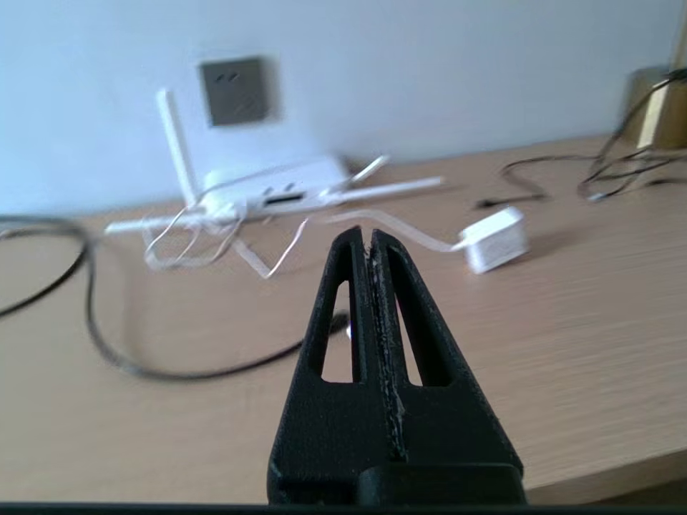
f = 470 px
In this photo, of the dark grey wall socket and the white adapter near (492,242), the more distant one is the dark grey wall socket.
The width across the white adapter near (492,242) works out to 62 mm.
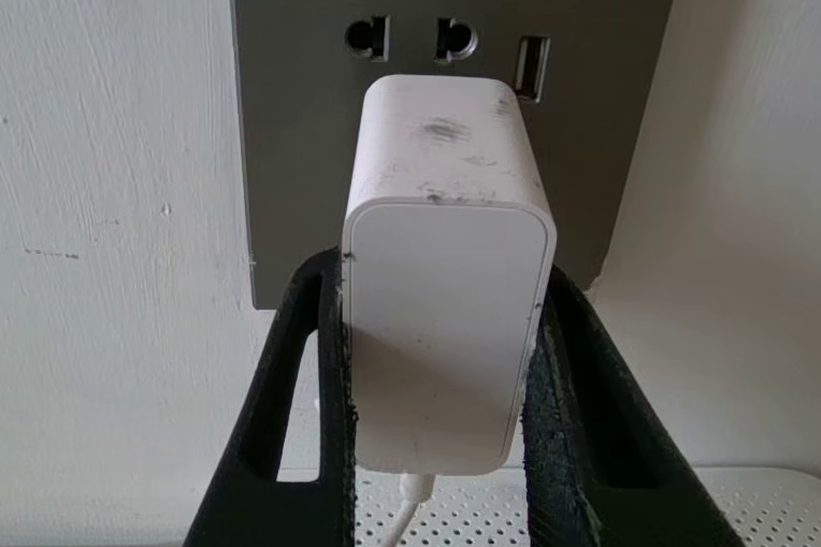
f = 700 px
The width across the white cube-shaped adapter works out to 31 mm.
